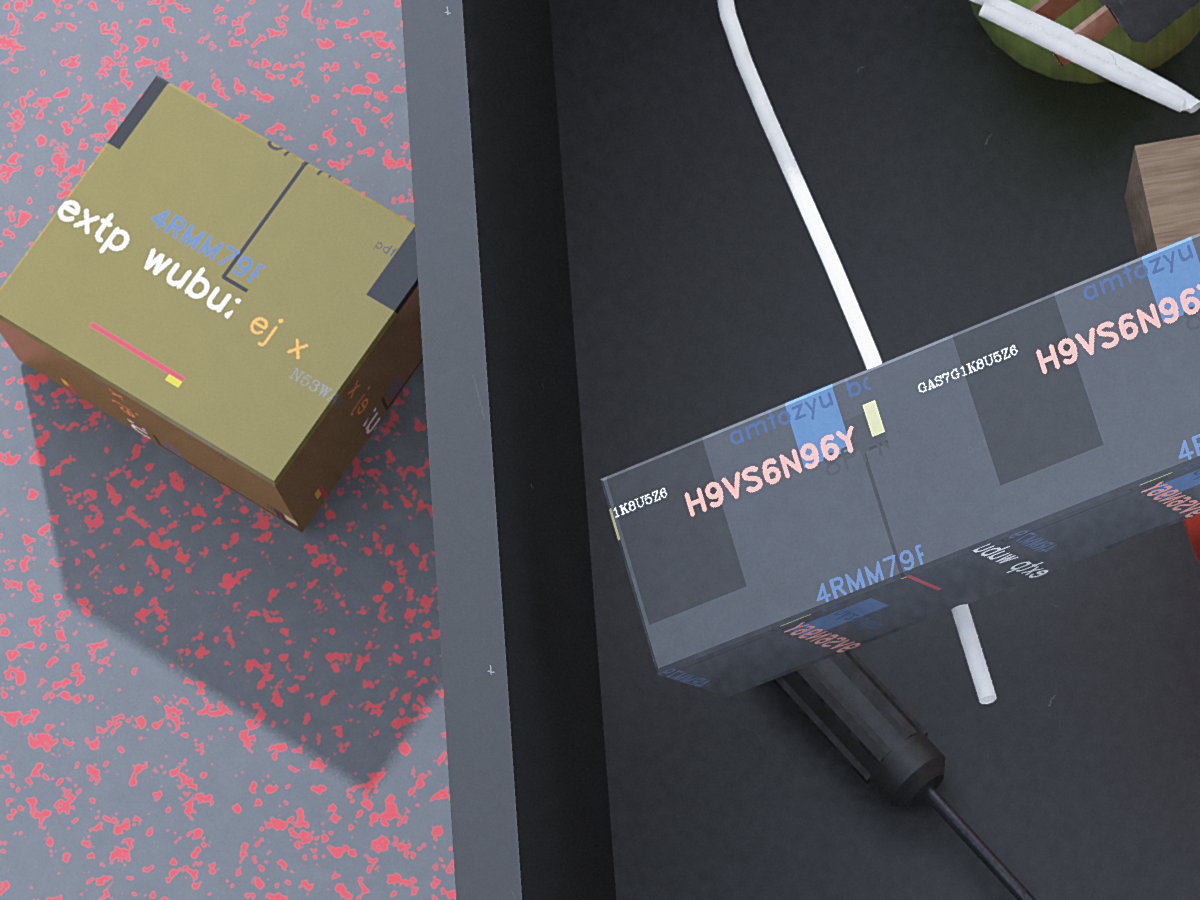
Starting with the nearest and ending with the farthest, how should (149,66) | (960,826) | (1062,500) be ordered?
(1062,500) < (960,826) < (149,66)

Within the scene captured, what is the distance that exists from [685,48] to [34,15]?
0.538 feet

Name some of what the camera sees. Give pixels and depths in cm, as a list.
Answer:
- screwdriver (882,743): 98.2 cm

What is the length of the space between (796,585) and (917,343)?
184 mm

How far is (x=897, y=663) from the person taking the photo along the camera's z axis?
1005mm

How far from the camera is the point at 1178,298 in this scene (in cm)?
83.8

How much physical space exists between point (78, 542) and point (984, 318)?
22.0cm

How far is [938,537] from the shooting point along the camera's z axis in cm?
84.9

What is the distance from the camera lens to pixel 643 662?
1.013 metres

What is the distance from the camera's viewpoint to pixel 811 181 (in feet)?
3.445

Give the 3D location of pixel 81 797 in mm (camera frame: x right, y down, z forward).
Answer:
(-120, 81, 1023)

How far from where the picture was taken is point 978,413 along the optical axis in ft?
2.790

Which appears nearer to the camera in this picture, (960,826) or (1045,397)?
(1045,397)

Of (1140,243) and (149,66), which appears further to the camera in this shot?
(149,66)

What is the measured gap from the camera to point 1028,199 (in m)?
1.041

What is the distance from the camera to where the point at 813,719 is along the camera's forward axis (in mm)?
992

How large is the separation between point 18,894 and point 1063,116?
0.306 metres

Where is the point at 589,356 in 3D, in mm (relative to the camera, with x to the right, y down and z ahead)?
(-2, -22, 1042)
